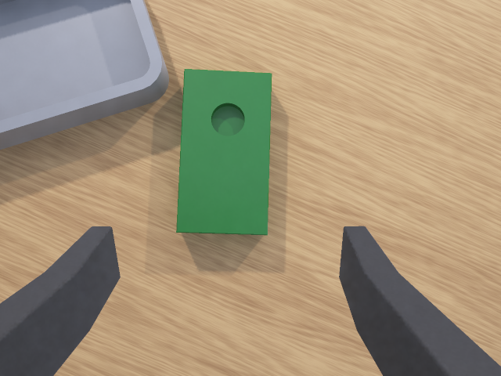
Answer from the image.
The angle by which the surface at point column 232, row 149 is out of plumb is 90°.
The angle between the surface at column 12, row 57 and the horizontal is 0°.
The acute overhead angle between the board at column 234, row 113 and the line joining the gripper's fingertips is 88°.
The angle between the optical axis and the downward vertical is 6°.
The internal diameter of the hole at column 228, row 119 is 2 cm.
